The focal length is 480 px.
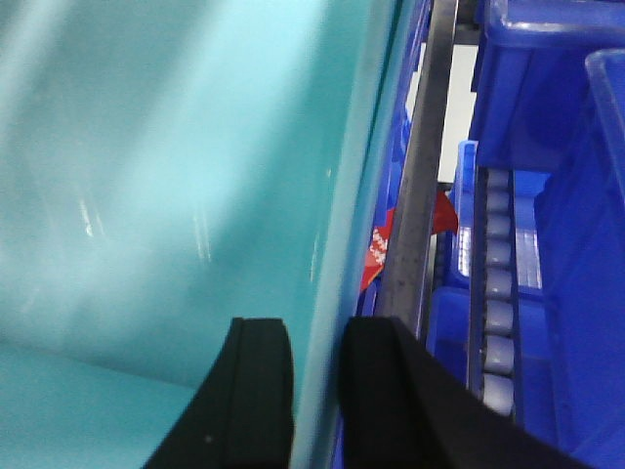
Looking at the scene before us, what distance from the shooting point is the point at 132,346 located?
23.4 cm

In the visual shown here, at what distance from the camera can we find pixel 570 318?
1.212 ft

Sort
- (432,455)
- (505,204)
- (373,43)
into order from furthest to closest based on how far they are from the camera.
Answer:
(505,204) → (373,43) → (432,455)

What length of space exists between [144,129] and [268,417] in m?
0.194

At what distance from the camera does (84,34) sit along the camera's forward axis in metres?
0.234

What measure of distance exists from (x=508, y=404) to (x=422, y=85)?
1.052 feet

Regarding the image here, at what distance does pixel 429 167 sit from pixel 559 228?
122 millimetres

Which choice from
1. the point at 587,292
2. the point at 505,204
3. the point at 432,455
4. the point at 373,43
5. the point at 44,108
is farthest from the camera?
the point at 505,204

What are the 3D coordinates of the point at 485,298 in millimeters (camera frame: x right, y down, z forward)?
(164, 76, 461)

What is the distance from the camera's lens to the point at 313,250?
0.821 ft

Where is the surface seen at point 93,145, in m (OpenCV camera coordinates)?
(-0.107, -0.036, 0.237)

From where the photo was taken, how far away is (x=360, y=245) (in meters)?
0.144

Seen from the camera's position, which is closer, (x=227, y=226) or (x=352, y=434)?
(x=352, y=434)

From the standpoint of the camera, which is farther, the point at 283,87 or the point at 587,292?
the point at 587,292

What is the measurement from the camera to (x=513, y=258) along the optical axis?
1.664 ft

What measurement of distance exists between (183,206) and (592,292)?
0.281 metres

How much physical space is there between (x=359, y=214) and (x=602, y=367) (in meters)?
0.248

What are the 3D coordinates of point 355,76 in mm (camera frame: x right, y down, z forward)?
(14, -46, 156)

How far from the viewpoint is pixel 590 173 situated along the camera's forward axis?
1.182ft

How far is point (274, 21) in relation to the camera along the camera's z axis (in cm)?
25.7

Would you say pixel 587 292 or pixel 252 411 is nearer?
pixel 252 411

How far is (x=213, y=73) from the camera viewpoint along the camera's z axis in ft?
0.815

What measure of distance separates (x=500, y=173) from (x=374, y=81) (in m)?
0.453
